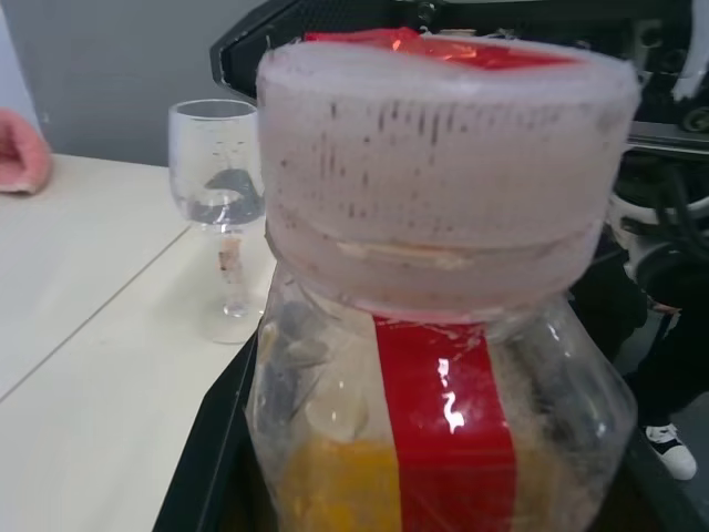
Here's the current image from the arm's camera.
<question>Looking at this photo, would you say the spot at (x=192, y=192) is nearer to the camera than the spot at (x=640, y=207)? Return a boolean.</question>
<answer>False</answer>
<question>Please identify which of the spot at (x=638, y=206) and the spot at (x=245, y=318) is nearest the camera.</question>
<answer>The spot at (x=638, y=206)</answer>
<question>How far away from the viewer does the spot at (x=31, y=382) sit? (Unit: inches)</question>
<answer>Around 11.9 inches</answer>
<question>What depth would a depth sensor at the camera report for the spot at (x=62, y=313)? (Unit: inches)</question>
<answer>Around 14.4 inches</answer>
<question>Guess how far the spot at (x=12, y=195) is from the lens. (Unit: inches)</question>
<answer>Around 21.4 inches</answer>
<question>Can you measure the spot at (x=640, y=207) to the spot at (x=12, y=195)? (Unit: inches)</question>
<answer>Around 26.2 inches</answer>
